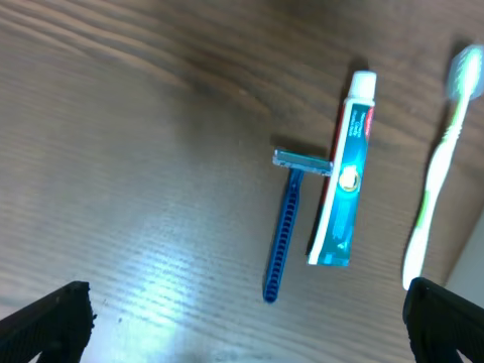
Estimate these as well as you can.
### How far does the toothpaste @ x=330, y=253 lie from the point of view of this shot? Roughly is fine.
roughly 25 centimetres

### I need to point straight at the toothbrush. How much left/right, how much up/down? Roughly is fine.
right 17 centimetres, up 5 centimetres

### sideways offset the toothpaste vs gripper
Roughly is fine.
right 7 centimetres

### Give the along-axis distance from the fingertip plane to the toothbrush. Roughly is fine.
roughly 18 centimetres

